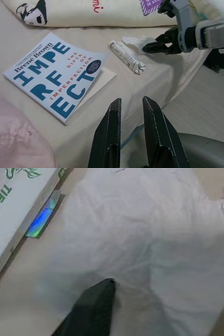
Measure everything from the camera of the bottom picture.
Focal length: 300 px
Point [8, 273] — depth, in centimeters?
11.8 cm
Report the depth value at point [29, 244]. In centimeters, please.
12.3 cm
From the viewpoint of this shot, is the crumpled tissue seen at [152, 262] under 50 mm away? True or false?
false
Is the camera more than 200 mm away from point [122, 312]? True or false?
false
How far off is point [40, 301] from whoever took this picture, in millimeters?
112 mm
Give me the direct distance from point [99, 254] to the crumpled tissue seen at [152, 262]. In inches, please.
0.8 in
